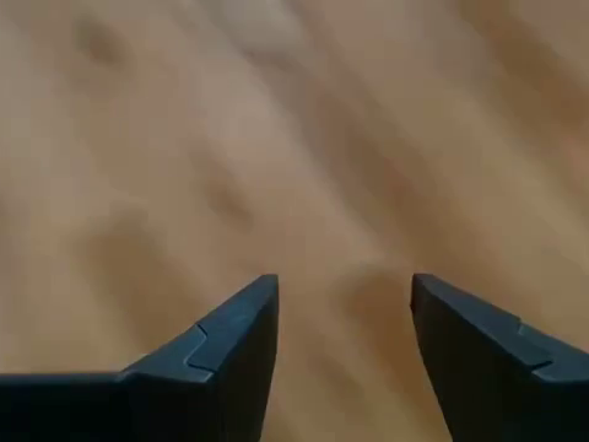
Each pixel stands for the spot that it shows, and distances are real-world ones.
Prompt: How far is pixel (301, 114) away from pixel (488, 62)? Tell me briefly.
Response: 119 mm

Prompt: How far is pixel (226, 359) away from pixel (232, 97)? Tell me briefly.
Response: 198 mm

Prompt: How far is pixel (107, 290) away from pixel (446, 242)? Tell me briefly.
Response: 179 mm

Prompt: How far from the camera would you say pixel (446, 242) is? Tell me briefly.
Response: Depth: 209 mm.

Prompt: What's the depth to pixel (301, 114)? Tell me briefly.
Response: Maybe 231 mm.

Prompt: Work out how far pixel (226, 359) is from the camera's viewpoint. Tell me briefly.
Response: About 62 mm from the camera.

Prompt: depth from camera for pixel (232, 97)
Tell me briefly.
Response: Somewhere near 235 mm.

